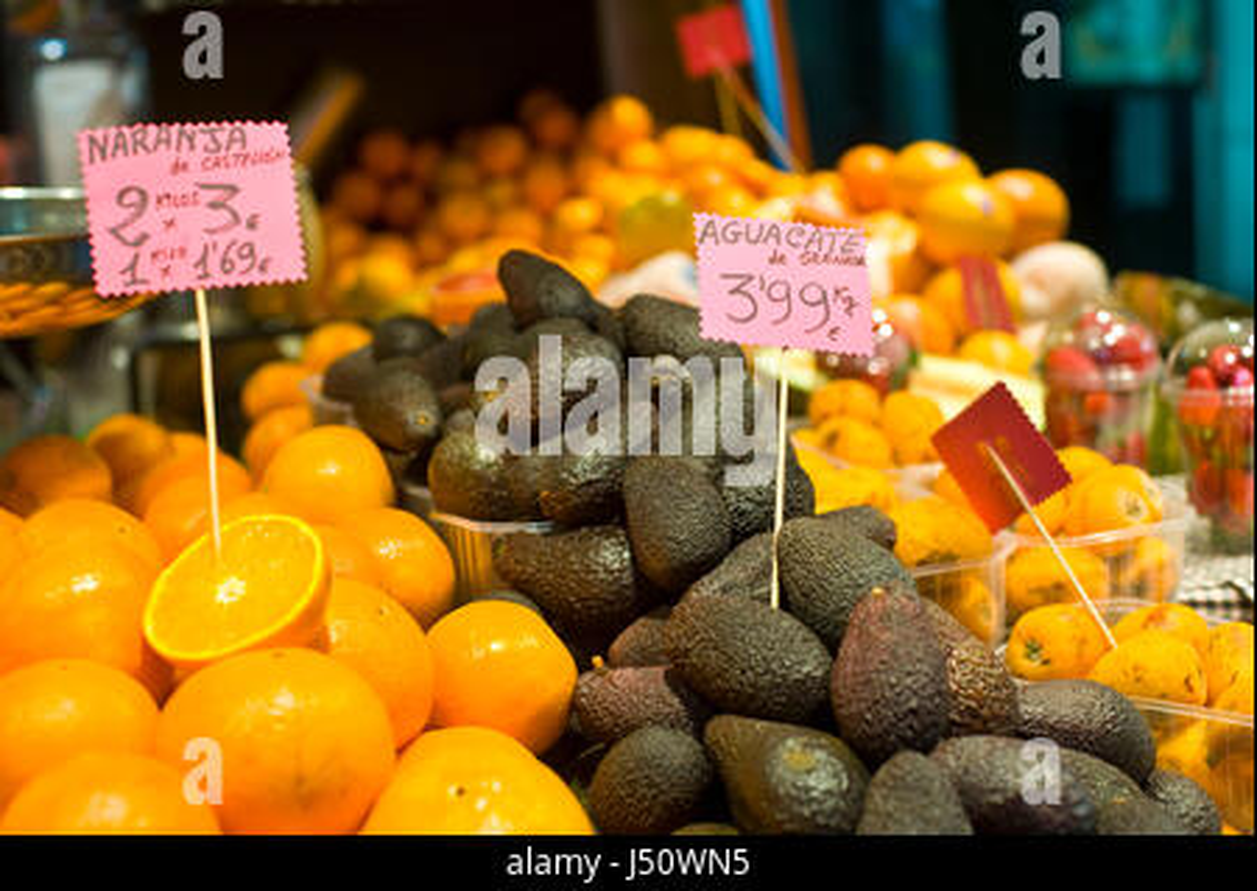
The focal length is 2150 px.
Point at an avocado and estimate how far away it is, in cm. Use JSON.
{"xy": [889, 677], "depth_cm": 80.0}
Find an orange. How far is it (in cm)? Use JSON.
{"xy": [283, 741], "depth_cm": 77.1}
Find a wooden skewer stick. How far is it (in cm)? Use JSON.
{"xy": [208, 414], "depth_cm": 90.6}
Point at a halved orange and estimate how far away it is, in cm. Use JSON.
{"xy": [241, 593], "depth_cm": 85.7}
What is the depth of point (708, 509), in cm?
92.4
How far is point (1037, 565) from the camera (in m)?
1.090
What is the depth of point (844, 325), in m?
0.913
